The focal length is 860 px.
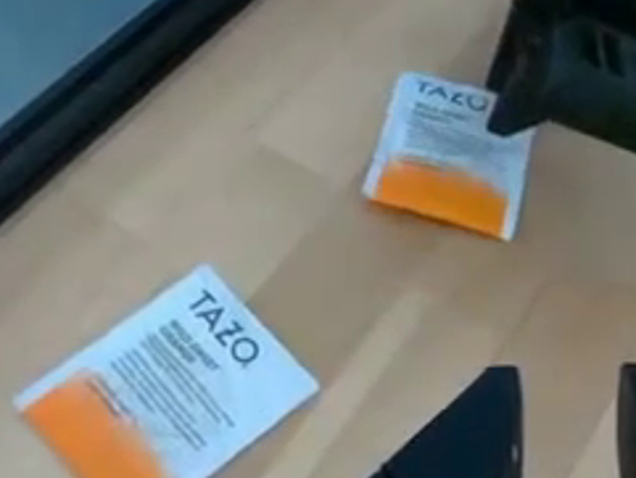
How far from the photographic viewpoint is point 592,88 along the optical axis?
270 mm

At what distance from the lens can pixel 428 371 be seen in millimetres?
333

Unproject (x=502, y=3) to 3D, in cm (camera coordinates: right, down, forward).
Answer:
(9.7, -12.3, 43.9)

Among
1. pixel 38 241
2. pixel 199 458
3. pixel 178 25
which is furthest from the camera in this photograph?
pixel 178 25

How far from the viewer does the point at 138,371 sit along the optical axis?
33.6 centimetres

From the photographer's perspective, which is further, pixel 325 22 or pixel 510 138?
pixel 325 22

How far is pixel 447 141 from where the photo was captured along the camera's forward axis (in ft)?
1.276

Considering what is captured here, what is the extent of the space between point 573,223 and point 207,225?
15.7 cm

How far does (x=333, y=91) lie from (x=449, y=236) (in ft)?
0.308

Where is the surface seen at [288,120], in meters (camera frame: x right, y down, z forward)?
(-0.011, -0.054, 0.400)

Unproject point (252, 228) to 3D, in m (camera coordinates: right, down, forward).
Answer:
(-0.025, -0.004, 0.371)

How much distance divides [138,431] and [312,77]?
7.14 inches

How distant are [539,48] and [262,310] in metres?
0.148

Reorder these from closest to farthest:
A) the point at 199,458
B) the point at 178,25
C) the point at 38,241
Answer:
1. the point at 199,458
2. the point at 38,241
3. the point at 178,25

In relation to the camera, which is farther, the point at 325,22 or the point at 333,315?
the point at 325,22

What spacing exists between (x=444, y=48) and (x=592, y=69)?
16.2 centimetres

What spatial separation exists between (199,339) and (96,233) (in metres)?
0.066

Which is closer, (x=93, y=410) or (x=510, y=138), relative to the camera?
(x=93, y=410)

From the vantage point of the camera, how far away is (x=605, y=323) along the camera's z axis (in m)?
0.341

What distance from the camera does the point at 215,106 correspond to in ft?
1.328

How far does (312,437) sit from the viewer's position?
32.2 cm

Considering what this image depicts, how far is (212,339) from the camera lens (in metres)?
0.342

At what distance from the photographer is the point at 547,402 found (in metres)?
0.324
